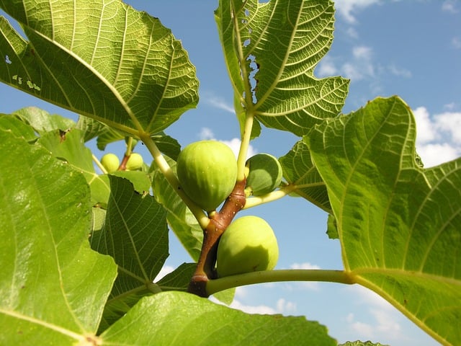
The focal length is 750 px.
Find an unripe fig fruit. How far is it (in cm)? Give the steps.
Pixel: (207, 172)
Edges: (204, 140), (211, 210)
Size in the image = sqrt((211 - 204)^2 + (210 - 140)^2) = 70 px
Real size: about 4.4 cm
Depth = focal length * real size / size in the image = 750 * 4.4 / 70 = 47.1 cm
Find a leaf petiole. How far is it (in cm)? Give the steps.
Pixel: (279, 277)
Edges: (206, 285), (350, 273)
Size in the image = sqrt((350 - 206)^2 + (285 - 273)^2) = 144 px
Real size: about 8.6 cm
Depth = focal length * real size / size in the image = 750 * 8.6 / 144 = 44.8 cm
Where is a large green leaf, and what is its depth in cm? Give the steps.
Pixel: (131, 244)
Edges: (124, 313), (131, 184)
Size in the image = sqrt((131 - 124)^2 + (313 - 184)^2) = 129 px
Real size: about 9.2 cm
Depth = focal length * real size / size in the image = 750 * 9.2 / 129 = 53.5 cm
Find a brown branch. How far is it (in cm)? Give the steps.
Pixel: (214, 237)
Edges: (194, 292), (244, 179)
Size in the image = sqrt((244 - 194)^2 + (292 - 179)^2) = 124 px
Real size: about 7.8 cm
Depth = focal length * real size / size in the image = 750 * 7.8 / 124 = 47.2 cm
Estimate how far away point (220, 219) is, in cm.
48.4
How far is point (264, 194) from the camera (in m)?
0.527
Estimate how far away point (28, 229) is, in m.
0.378
